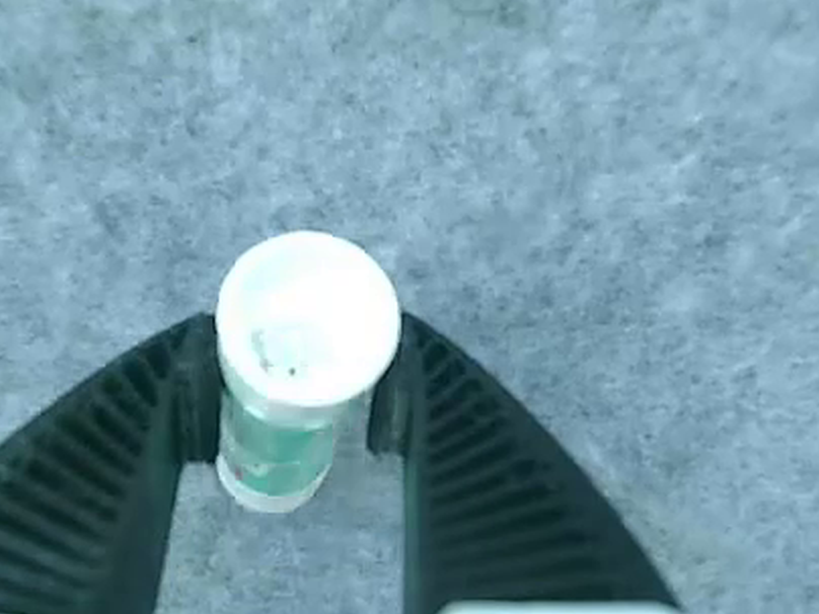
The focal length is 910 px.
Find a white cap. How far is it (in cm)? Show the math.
Position in the image: (305, 313)
Edges: (227, 382), (378, 266)
Size in the image = √((378 − 227)² + (382 − 266)²) = 190 px
Physical size ≈ 2.4 cm
Depth = focal length × physical size ÷ size in the image = 910 × 2.4 ÷ 190 = 11.5 cm
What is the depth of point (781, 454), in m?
0.171
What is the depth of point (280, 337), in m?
0.113
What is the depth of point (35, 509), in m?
0.090
